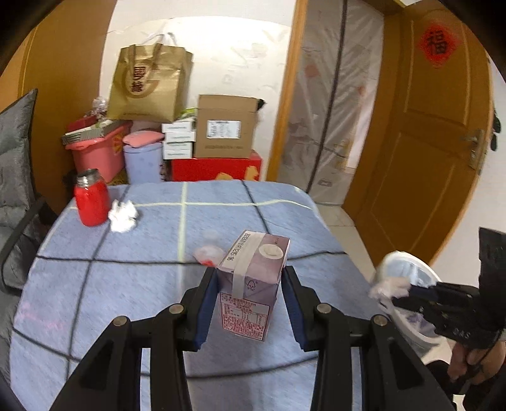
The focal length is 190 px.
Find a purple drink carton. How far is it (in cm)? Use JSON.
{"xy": [252, 266], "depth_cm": 11.1}
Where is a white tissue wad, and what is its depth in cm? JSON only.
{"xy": [123, 214], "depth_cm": 29.8}
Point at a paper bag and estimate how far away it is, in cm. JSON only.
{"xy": [151, 76], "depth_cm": 47.5}
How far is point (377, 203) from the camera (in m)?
1.125
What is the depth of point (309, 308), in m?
0.077
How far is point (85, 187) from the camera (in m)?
0.266
